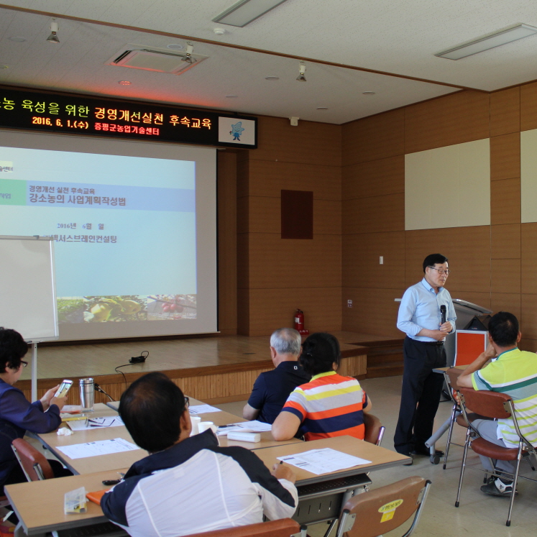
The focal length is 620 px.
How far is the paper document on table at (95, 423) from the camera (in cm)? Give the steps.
Opposite edges: (69, 426), (122, 420)
Real size ~ 27.3 cm
Size in the image = sqrt((122 - 69)**2 + (426 - 420)**2) = 53 px
Depth = focal length * real size / size in the image = 620 * 27.3 / 53 = 319.4 cm
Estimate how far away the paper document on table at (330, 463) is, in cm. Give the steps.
Opposite edges: (277, 457), (371, 462)
Real size ~ 36.2 cm
Size in the image = sqrt((371 - 277)**2 + (462 - 457)**2) = 94 px
Depth = focal length * real size / size in the image = 620 * 36.2 / 94 = 238.8 cm
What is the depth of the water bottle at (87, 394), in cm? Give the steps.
Opposite edges: (85, 377), (88, 412)
Real size ~ 19.3 cm
Size in the image = sqrt((88 - 85)**2 + (412 - 377)**2) = 35 px
Depth = focal length * real size / size in the image = 620 * 19.3 / 35 = 341.9 cm
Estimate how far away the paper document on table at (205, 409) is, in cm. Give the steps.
Opposite edges: (190, 412), (220, 409)
Real size ~ 16.8 cm
Size in the image = sqrt((220 - 190)**2 + (412 - 409)**2) = 30 px
Depth = focal length * real size / size in the image = 620 * 16.8 / 30 = 347.2 cm
